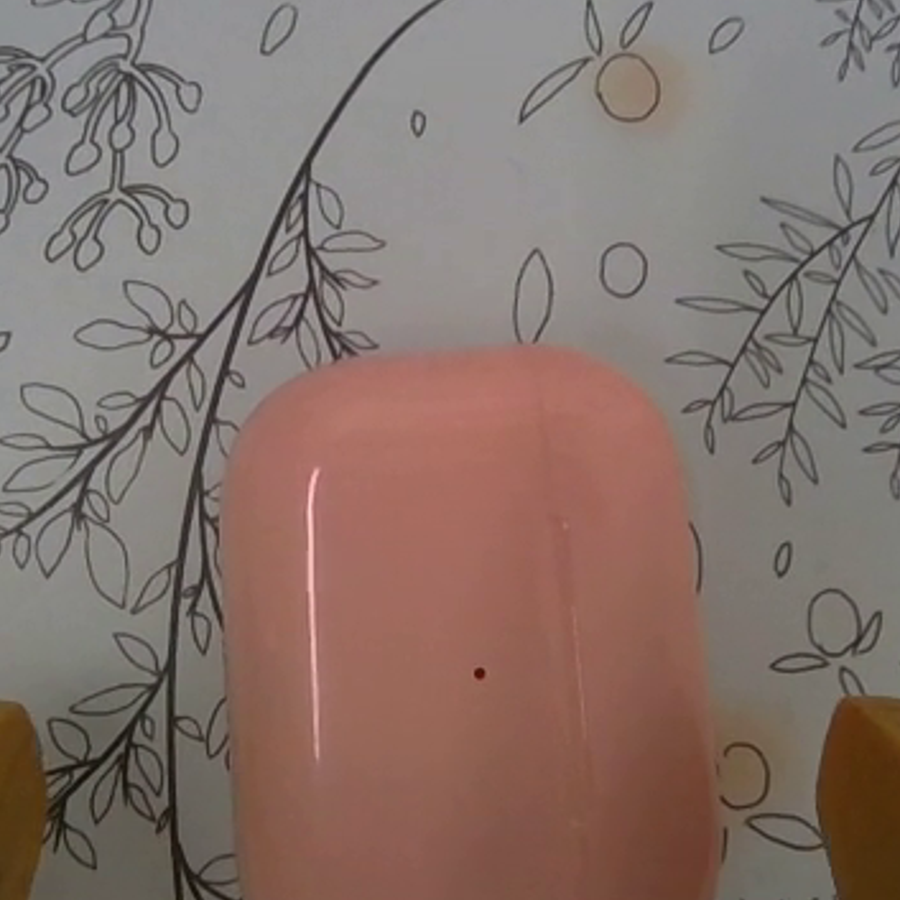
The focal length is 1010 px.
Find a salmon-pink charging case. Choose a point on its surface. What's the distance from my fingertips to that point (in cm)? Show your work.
Where the fingertips would meet: at (432, 751), depth ≈ 9.4 cm
Salmon-pink charging case: at (465, 674), depth ≈ 8.8 cm
Forward = object depth - fingertip depth = 8.8 - 9.4 = -0.6 cm
Right of the fingertips ≈ 0.3 cm
Down from the fingertips ≈ -0.9 cm
Straight-line distance = √(forward² + right² + down²) = √((-0.6)² + 0.3² + (-0.9)²) = 1.1 cm
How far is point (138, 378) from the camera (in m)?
0.11
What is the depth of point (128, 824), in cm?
10.1
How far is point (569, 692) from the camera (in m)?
0.09
